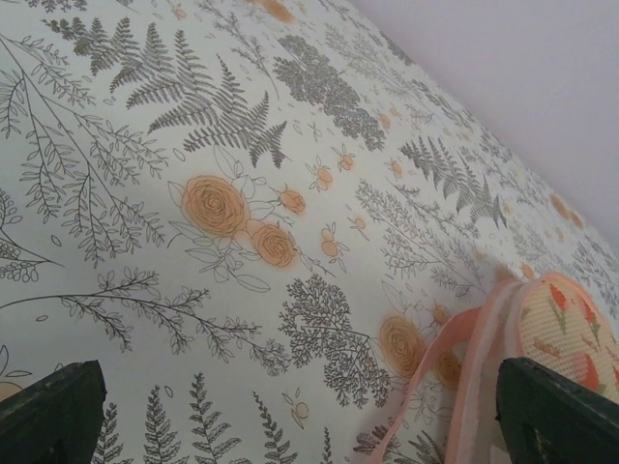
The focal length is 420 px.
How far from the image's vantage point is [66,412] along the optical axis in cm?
7.8

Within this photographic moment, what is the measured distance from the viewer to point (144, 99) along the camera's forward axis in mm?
237

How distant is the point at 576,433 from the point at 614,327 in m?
0.53

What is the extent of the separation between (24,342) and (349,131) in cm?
27.7

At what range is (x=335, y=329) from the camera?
242 mm

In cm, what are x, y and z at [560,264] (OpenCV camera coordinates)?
(28.6, 3.7, 48.8)

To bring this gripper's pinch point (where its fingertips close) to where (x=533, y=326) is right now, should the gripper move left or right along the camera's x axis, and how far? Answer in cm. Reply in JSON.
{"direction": "right", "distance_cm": 14.2}

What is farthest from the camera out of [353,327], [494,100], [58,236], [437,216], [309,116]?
[494,100]

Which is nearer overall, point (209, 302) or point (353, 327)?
point (209, 302)

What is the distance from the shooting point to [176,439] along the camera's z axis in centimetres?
16.5

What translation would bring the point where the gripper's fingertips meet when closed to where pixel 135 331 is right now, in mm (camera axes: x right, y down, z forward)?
(-71, 8, 80)

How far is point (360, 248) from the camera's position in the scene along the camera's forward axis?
0.949ft

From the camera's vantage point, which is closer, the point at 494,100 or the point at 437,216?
the point at 437,216

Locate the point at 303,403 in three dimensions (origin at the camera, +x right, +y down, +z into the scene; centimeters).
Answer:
(-0.3, 8.5, 20.7)

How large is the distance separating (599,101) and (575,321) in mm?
347

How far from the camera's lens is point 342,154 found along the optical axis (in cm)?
33.1

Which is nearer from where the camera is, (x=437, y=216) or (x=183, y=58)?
(x=183, y=58)

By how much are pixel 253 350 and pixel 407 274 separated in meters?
0.14

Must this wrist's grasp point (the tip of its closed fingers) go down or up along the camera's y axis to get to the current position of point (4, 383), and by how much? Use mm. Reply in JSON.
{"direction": "down", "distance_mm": 19}

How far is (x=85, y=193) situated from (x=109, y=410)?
97 mm

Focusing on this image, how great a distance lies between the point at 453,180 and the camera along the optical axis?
427 mm

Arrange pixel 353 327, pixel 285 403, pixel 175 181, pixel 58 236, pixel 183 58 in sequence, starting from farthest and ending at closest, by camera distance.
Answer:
1. pixel 183 58
2. pixel 353 327
3. pixel 175 181
4. pixel 285 403
5. pixel 58 236

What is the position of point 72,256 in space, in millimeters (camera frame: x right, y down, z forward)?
(-101, 10, 173)

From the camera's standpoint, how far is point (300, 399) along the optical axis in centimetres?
20.7

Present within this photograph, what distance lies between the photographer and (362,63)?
0.43 m

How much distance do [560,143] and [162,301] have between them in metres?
0.56

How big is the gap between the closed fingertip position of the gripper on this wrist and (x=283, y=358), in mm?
122
